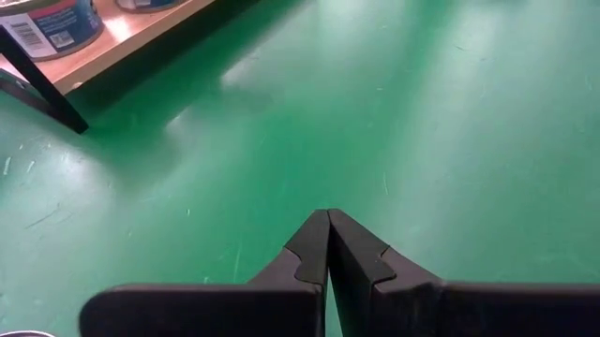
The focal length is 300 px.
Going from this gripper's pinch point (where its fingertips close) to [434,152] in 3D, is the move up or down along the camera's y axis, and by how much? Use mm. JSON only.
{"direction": "up", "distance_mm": 33}

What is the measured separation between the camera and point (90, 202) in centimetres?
21.1

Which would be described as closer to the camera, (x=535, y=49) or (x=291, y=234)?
(x=291, y=234)

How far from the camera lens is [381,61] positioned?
0.29 m

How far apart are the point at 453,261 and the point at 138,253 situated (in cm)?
18.6

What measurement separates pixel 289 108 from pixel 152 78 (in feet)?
0.48

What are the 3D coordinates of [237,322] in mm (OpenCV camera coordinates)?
(-7, 18, 35)

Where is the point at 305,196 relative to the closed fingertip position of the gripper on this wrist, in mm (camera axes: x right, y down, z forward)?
(-8, -3, 94)

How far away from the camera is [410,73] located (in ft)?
0.91

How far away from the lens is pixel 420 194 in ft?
0.65

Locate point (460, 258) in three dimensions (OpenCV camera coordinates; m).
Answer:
(0.090, 0.050, 0.171)

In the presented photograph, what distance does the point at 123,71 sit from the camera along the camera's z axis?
1.010 ft

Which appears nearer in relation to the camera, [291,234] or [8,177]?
[291,234]

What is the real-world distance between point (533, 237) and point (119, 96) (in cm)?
34.3

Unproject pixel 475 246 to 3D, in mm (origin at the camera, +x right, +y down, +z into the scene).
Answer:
(100, 44, 175)

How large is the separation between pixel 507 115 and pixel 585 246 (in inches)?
4.30

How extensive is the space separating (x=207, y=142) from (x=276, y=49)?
5.45 inches

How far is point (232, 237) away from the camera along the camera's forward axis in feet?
0.62

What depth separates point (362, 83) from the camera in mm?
272

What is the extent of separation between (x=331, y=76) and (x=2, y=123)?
0.30 meters

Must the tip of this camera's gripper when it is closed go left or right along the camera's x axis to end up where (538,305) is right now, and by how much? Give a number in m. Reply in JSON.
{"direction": "right", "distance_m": 0.017}

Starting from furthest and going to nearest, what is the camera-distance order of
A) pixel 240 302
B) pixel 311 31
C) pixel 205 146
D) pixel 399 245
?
pixel 311 31
pixel 205 146
pixel 399 245
pixel 240 302

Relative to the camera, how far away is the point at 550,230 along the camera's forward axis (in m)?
0.18

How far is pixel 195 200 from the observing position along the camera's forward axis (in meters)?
0.21

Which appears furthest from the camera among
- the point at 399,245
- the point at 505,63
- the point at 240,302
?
the point at 505,63

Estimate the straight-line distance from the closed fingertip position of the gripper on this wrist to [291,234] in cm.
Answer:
8.2

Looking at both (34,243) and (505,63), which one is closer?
(34,243)
